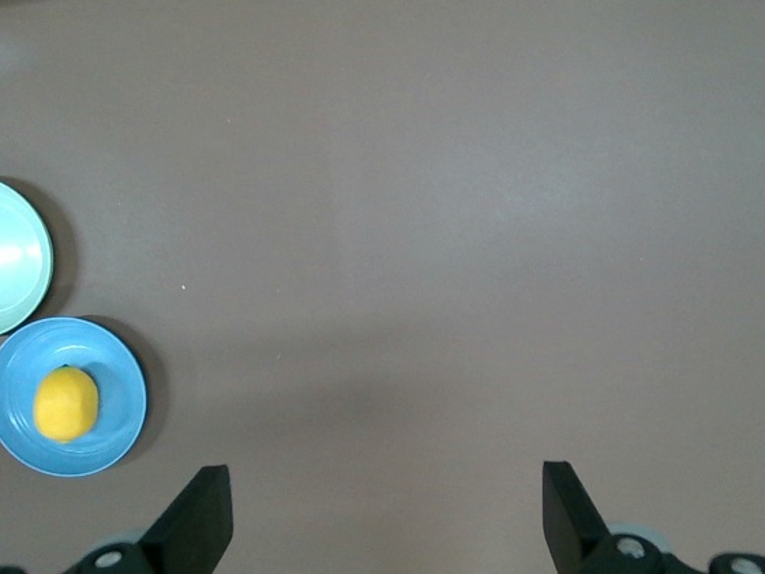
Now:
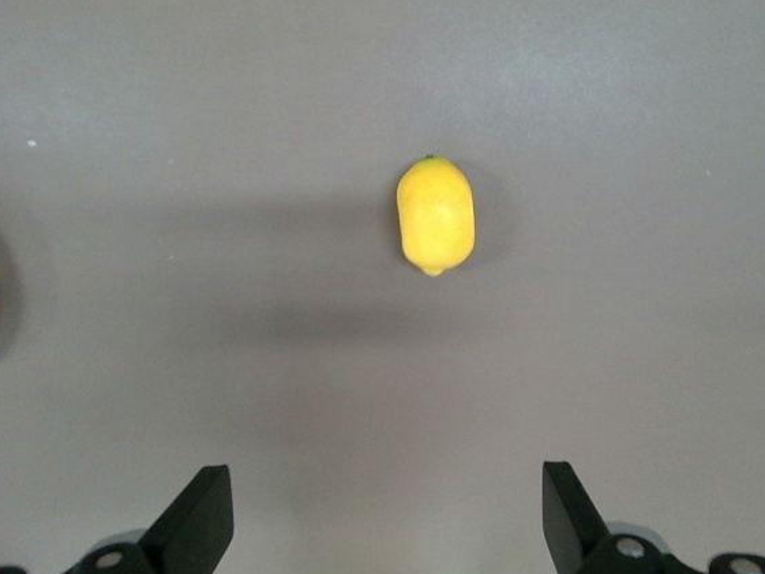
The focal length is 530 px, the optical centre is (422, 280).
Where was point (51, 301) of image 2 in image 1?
[190, 397]
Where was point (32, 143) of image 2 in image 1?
[183, 287]
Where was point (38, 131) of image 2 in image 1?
[188, 279]
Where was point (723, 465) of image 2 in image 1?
[699, 471]
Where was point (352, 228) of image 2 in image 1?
[406, 321]
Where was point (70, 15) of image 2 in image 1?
[213, 202]
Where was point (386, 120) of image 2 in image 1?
[423, 247]
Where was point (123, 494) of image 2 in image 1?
[239, 549]
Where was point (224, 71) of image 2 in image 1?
[314, 227]
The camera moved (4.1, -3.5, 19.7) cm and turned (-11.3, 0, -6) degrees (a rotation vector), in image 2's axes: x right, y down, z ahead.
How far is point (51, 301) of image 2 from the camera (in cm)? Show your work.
Same point in image 1: (190, 397)
Lens distortion: small
With the camera's turn undone = (190, 397) rotated by (11.3, 0, 6) degrees = (189, 267)
Shift in x = 189 - 51 = 138 px
Pixels from centre = 189 - 422 = -233 px
Depth = (focal length * move right - pixels from centre * move ahead) / shift = (530 * 4.1 - (-233) * 19.7) / 138 = (2173 - (-4590.1)) / 138 = 6763.1 / 138 = 49.0 cm
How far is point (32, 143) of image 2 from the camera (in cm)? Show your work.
Same point in image 1: (183, 287)
Lens distortion: small
With the camera's turn undone = (183, 287) rotated by (11.3, 0, 6) degrees = (184, 156)
Shift in x = 184 - 32 = 152 px
Pixels from centre = 184 - 422 = -238 px
Depth = (focal length * move right - pixels from centre * move ahead) / shift = (530 * 4.1 - (-238) * 19.7) / 152 = (2173 - (-4688.6)) / 152 = 6861.6 / 152 = 45.1 cm
